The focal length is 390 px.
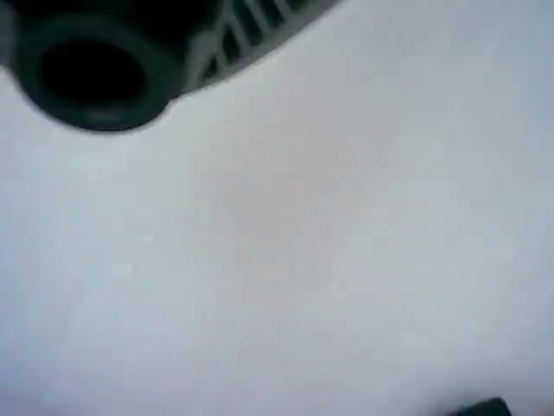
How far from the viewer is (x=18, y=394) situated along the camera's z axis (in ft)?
0.809

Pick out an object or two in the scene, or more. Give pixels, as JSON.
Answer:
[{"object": "black sleeve", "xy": [91, 82]}]

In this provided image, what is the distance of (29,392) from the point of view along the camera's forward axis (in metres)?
0.247

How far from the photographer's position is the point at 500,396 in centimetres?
24.9
